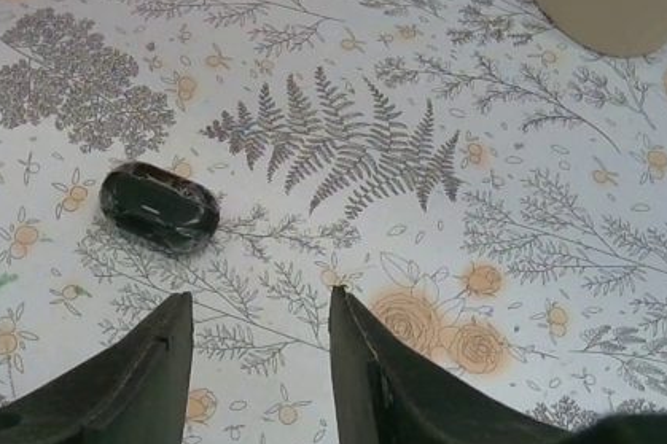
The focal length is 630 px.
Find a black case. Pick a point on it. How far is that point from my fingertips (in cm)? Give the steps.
Where the fingertips would meet: at (260, 308), depth ≈ 14.9 cm
Black case: at (161, 206), depth ≈ 33.0 cm
Ahead = object depth - fingertip depth = 33.0 - 14.9 = 18.1 cm
Right of the fingertips ≈ -5.4 cm
Down from the fingertips ≈ -3.1 cm
Distance = √(ahead² + right² + down²) = √(18.1² + (-5.4)² + (-3.1)²) = 19.1 cm
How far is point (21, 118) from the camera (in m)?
0.37
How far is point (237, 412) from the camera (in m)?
0.32
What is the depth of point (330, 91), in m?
0.39
